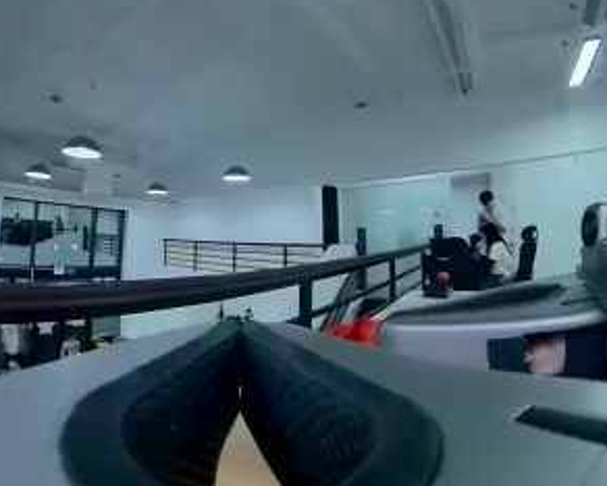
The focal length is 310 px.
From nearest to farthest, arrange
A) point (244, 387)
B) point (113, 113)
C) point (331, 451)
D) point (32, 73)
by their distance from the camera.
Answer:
point (331, 451)
point (244, 387)
point (32, 73)
point (113, 113)

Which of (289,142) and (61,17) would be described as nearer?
(61,17)

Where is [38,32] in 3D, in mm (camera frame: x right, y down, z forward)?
(-3002, -2313, 2231)

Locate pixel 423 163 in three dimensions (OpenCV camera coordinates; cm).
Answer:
(203.3, -126.5, 513.7)

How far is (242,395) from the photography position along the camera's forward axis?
0.11 metres

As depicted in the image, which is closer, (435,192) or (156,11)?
(156,11)

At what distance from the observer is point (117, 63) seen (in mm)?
3164

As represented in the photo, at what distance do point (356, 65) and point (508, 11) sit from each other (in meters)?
2.04

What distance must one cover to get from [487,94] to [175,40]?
4.99 meters

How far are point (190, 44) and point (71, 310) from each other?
367.6cm

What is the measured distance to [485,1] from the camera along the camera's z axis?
2641mm

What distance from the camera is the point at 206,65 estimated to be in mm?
3583

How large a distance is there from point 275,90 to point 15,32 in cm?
372.7

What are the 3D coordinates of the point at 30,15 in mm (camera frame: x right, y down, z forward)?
(-2895, -2339, 1961)

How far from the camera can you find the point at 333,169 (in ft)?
17.99

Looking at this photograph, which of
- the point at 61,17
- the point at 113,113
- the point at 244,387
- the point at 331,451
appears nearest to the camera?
the point at 331,451

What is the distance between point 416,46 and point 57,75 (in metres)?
5.02

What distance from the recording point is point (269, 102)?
4.75 m

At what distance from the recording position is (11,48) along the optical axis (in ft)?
7.63

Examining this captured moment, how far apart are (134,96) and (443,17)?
4435 millimetres

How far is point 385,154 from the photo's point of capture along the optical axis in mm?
5260

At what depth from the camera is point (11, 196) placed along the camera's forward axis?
14.897 feet
